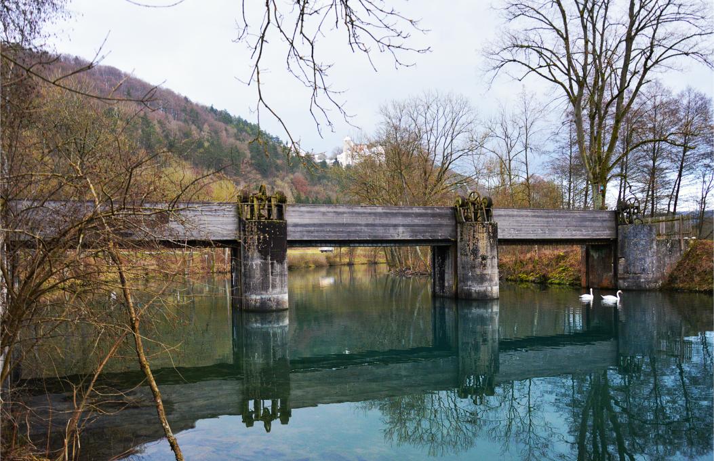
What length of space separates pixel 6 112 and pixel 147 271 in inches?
88.9

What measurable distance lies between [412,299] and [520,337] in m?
8.03

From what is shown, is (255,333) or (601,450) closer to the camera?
(601,450)

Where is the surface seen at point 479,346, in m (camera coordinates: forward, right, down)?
(11.66, 2.61, 2.47)

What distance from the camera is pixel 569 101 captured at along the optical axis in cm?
2361

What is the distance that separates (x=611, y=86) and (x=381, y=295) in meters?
13.5

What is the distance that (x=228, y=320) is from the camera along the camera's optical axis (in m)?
15.7

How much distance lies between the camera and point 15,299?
3.84m

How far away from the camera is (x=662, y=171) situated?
26891 millimetres

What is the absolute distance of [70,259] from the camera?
381 centimetres

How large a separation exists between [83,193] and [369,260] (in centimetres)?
4221

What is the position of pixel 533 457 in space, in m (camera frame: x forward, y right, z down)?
(5.61, 1.81, 2.32)

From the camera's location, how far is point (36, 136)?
7.40 meters

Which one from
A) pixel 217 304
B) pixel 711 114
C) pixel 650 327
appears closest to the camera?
pixel 650 327

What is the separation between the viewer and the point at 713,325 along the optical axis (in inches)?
525

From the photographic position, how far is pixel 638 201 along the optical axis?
2133cm

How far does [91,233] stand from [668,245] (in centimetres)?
2199

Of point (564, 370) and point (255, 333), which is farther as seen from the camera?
point (255, 333)

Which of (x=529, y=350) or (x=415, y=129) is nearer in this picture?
(x=529, y=350)

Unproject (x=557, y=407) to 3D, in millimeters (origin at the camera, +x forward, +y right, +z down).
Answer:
(7199, 2626, 2328)

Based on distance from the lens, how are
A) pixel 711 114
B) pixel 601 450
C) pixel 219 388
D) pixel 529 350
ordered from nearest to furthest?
pixel 601 450
pixel 219 388
pixel 529 350
pixel 711 114

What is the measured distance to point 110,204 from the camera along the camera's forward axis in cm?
334

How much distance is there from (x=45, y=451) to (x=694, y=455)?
246 inches
